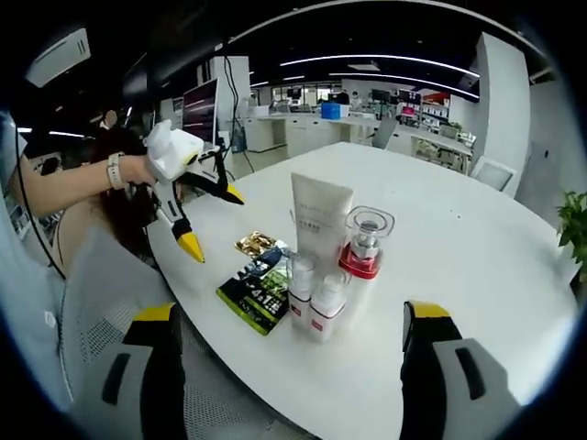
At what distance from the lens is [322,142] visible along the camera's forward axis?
257.4cm

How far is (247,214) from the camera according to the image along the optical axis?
46.4 cm

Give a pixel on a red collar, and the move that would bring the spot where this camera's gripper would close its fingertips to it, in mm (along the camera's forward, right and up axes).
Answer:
(360, 266), offset (25, 47, 16)

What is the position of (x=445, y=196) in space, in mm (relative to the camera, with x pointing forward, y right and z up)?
(500, 521, 78)

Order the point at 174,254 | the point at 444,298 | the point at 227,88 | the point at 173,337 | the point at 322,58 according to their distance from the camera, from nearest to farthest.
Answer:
the point at 173,337
the point at 444,298
the point at 174,254
the point at 227,88
the point at 322,58

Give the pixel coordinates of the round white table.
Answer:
(459, 238)

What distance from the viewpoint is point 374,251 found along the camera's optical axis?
0.487 feet

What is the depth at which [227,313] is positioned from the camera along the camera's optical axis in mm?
244

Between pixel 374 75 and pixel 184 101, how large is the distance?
562.4cm

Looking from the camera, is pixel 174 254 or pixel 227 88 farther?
pixel 227 88

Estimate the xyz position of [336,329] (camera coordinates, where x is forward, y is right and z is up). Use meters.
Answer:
(0.216, 0.057, -0.142)

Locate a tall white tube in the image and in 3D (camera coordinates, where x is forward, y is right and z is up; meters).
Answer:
[321, 215], at (0.164, 0.025, 0.003)

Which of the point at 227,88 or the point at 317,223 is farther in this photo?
the point at 227,88

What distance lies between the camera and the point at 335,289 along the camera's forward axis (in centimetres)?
14.7

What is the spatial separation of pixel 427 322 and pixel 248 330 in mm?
223

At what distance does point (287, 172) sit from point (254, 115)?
10.126 feet

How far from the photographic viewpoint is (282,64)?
161.73 inches

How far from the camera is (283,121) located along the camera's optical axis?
3.35 meters

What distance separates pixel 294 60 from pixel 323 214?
568.9 centimetres

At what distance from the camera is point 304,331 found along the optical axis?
21.6cm

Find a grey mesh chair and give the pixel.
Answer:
(101, 293)
